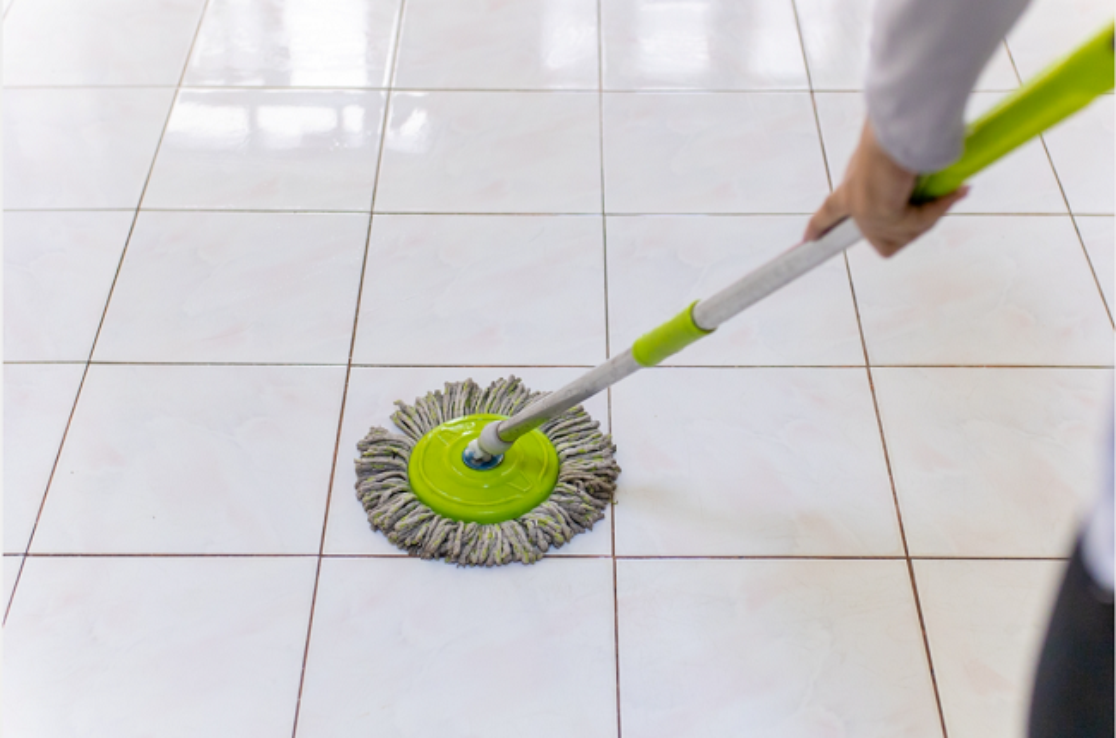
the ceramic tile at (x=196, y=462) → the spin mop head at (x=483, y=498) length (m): 0.35
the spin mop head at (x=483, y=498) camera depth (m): 1.82
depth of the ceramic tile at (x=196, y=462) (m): 1.89
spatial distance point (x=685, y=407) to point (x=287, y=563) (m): 0.52
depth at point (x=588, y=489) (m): 1.83
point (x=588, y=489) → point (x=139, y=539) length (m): 0.51
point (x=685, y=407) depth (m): 1.96
